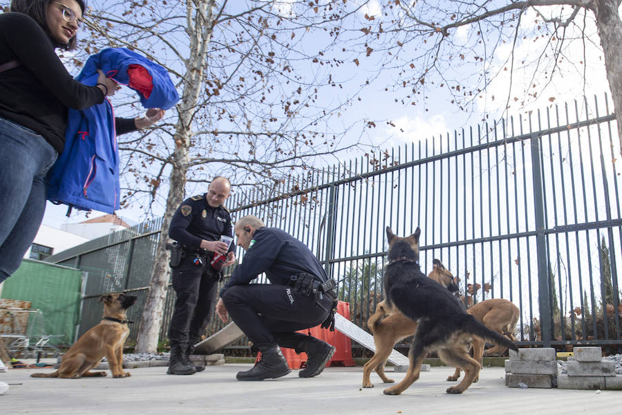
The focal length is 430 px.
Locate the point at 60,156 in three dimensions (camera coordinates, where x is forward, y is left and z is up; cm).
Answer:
(225, 132, 27)

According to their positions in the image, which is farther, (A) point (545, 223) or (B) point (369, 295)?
(B) point (369, 295)

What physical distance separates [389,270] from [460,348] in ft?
2.98

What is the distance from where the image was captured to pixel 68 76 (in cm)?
211

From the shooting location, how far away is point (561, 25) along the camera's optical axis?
18.5ft

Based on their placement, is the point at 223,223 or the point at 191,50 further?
the point at 191,50

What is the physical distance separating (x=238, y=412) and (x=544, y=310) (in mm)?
5238

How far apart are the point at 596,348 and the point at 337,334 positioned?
13.1 feet

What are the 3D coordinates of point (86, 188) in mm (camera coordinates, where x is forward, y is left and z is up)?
(2301, 1205, 102)

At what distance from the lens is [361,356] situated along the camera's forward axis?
773cm

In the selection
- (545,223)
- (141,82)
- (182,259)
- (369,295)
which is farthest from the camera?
(369,295)

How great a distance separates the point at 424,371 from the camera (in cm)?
576

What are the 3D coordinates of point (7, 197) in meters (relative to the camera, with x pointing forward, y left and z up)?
(1.86, 1.31, 0.04)

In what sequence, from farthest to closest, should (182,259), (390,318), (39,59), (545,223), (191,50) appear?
1. (191,50)
2. (545,223)
3. (182,259)
4. (390,318)
5. (39,59)

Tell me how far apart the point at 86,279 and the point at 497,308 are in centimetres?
1303

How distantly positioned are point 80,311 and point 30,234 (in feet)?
42.0

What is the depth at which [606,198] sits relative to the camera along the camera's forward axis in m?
5.74

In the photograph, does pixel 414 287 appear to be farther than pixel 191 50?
No

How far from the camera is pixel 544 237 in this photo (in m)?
6.15

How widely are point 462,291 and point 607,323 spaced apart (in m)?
1.93

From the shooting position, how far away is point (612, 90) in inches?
156

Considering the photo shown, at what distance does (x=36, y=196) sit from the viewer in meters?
2.22

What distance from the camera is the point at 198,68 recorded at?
30.4ft
